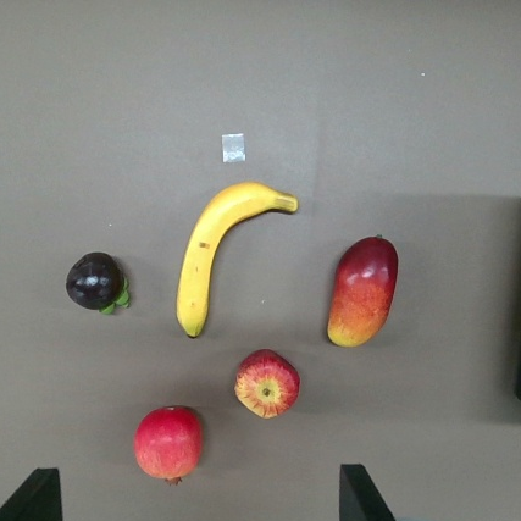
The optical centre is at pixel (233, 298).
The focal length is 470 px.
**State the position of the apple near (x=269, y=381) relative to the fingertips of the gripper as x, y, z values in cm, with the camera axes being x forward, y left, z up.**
(33.2, -4.8, -2.5)

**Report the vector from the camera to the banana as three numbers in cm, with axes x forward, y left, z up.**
(49.4, -1.4, 10.2)

